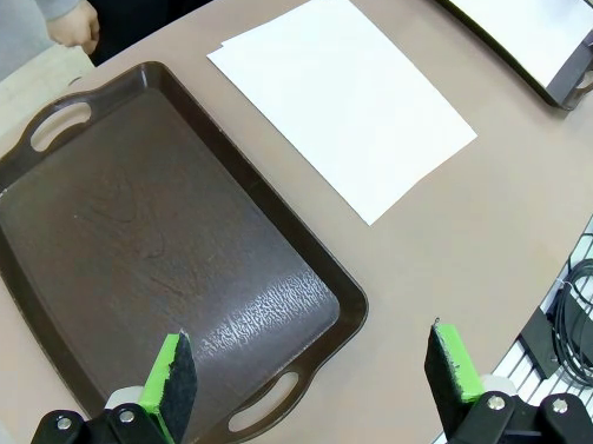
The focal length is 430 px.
[INFO] range to the spot at (71, 300): 38.0 cm
[INFO] d(the spot at (142, 218), the spot at (343, 73)): 30.8 cm
[INFO] est. distance the spot at (178, 152) to the spot at (259, 4): 26.3 cm
[INFO] the spot at (142, 218) depth: 42.6 cm
[INFO] the spot at (343, 73) camera range: 52.7 cm
[INFO] far object the spot at (391, 35) vs the spot at (178, 152): the spot at (391, 35)
